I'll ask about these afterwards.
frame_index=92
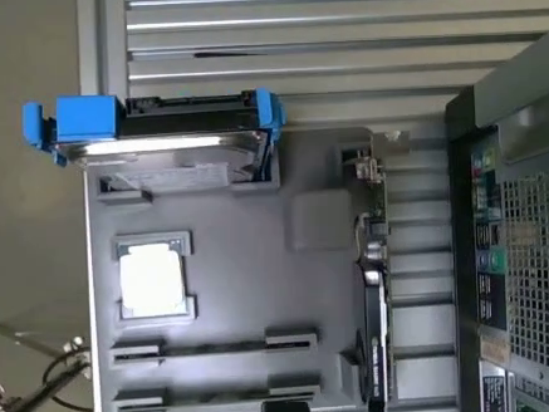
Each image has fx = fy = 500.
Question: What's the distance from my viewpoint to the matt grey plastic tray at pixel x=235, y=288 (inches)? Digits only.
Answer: 14.3

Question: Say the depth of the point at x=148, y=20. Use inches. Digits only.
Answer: 15.3

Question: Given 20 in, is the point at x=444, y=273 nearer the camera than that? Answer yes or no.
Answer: yes

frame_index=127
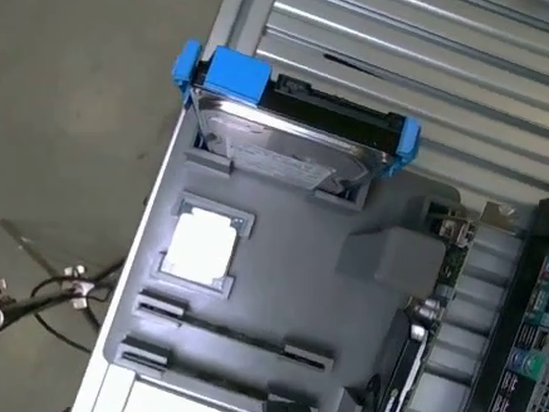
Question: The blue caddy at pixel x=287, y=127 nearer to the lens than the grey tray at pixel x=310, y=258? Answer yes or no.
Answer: yes

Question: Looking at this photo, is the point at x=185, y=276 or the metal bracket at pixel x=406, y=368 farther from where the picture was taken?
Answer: point at x=185, y=276

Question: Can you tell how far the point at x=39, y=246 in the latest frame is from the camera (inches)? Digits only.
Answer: 46.9

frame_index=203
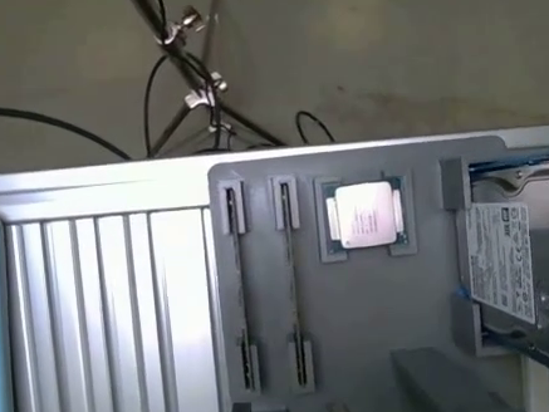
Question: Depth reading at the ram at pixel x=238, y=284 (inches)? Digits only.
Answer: 13.4

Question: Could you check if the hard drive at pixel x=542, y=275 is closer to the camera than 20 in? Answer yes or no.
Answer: yes

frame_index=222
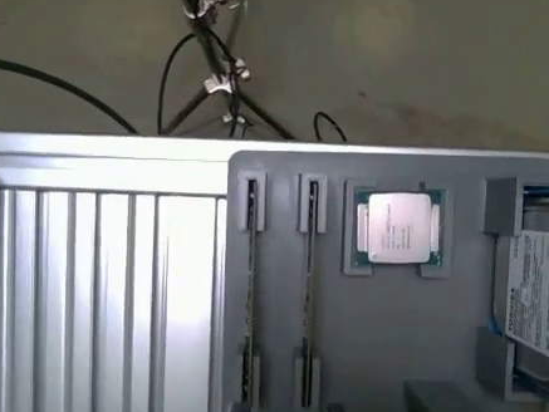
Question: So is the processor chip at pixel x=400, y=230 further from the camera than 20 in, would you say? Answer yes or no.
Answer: no

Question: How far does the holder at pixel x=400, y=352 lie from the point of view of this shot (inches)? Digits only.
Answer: 12.4

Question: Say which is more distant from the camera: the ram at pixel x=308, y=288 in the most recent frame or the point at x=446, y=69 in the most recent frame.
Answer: point at x=446, y=69 in the most recent frame

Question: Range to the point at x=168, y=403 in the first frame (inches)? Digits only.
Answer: 13.8

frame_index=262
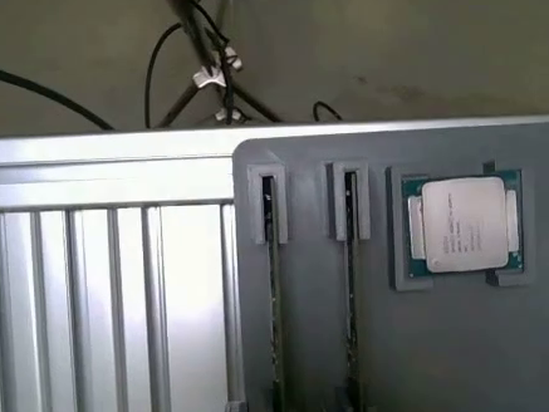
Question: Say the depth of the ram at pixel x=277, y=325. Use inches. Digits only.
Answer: 9.1

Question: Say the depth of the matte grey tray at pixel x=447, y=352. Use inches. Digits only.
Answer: 9.5

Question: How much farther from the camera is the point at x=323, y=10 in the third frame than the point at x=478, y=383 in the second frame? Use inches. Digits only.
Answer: 34.1

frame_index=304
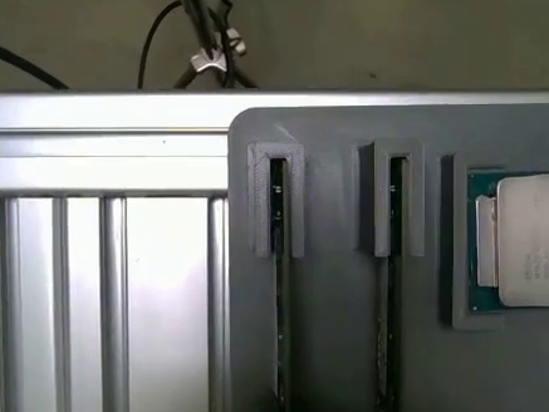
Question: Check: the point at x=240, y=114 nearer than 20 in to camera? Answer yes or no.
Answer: yes

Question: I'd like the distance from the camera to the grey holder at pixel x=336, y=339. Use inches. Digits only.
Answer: 6.7

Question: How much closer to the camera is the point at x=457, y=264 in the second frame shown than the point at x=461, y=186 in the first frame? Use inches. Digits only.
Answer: 3.1

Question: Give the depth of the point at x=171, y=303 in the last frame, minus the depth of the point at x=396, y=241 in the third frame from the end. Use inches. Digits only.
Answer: -4.8

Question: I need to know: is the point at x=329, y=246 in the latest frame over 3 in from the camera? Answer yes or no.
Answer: yes

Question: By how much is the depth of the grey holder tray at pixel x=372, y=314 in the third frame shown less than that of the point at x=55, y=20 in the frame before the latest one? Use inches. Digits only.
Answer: 29.8

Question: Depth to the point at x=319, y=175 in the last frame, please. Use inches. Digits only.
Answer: 6.7

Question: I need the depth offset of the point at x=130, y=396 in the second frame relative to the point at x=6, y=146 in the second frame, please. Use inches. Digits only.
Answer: -33.7

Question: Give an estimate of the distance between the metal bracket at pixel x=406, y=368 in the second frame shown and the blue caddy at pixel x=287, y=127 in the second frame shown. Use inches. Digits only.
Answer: 6.4

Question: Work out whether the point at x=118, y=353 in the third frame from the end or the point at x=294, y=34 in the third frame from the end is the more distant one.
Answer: point at x=294, y=34 in the third frame from the end

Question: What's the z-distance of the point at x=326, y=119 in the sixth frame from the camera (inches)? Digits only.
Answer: 6.7

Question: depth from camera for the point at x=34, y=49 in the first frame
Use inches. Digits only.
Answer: 49.4

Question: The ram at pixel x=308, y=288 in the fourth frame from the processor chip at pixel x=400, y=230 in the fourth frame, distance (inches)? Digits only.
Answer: 2.6

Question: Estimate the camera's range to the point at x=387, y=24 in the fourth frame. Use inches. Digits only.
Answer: 47.3

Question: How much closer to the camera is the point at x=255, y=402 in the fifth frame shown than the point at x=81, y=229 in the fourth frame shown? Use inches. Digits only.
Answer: 3.2

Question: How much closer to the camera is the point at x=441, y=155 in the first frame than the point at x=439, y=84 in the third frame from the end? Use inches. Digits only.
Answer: 32.0

